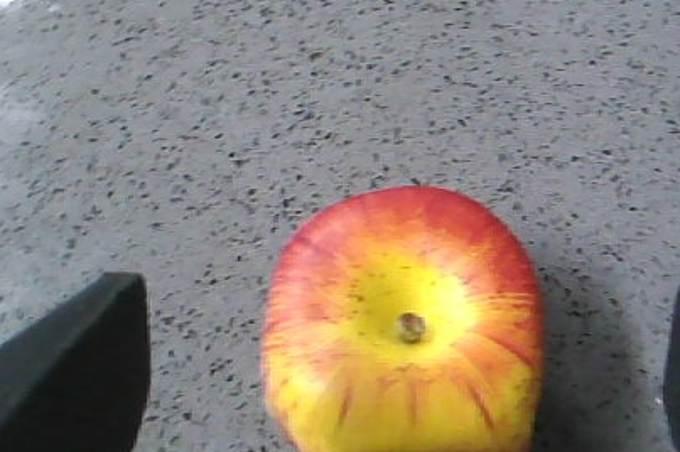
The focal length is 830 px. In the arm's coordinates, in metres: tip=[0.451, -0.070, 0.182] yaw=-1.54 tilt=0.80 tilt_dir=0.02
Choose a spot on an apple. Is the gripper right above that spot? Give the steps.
Apple: pixel (404, 331)
Where the gripper would land: (405, 387)
Error right in the image ≈ -0.001 m
Error up in the image ≈ 0.011 m
Image right, in the arm's axes = (cos(yaw), sin(yaw)) = (cos(-1.54), sin(-1.54)) = (0.031, -1.000)
Image up, in the arm's axes = (-sin(yaw), cos(yaw)) = (1.000, 0.031)
Move = error right × image right + error up × image up = -0.001 × (0.031, -1.000) + 0.011 × (1.000, 0.031) = (0.011, 0.001) m
New position = tip + move = (0.451, -0.070) + (0.011, 0.001) = (0.462, -0.069) m
Distance to move = √(0.011² + 0.001²) = 0.011 m
Lined up (within 0.02 m)? 0.011 < 0.02, so yes
